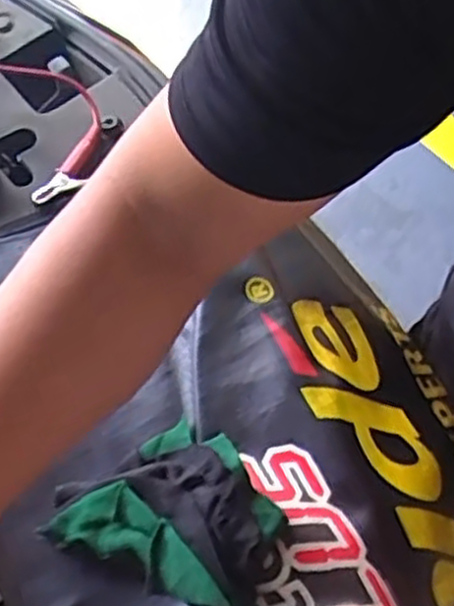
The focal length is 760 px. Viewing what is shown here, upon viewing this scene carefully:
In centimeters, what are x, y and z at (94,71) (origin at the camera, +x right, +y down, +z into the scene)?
(-12.7, -22.3, 71.9)

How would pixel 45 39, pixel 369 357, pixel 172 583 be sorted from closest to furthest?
pixel 172 583 → pixel 369 357 → pixel 45 39

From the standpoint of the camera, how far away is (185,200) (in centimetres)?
36.9

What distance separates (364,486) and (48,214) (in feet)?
1.070

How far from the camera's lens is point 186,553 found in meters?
0.486

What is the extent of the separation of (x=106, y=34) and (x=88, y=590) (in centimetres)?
50.7

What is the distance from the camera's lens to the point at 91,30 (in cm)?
73.8

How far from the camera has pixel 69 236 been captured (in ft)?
1.266

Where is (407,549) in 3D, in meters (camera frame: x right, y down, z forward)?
(0.116, 0.158, 0.504)

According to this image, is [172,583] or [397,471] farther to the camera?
[397,471]

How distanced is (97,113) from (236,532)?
15.35 inches

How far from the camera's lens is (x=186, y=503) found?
0.507 m

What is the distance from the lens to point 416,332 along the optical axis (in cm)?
71.5

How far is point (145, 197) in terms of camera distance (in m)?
0.374

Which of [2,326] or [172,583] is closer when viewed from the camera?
[2,326]

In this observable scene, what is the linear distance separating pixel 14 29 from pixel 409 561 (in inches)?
23.27

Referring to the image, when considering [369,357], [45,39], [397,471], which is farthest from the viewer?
[45,39]

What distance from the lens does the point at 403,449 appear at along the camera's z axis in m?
0.571

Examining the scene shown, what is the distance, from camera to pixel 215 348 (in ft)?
1.838

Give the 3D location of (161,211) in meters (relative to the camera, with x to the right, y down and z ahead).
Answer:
(-0.032, -0.046, 0.374)

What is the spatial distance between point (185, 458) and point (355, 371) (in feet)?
0.516

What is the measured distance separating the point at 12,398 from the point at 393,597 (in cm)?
25.6
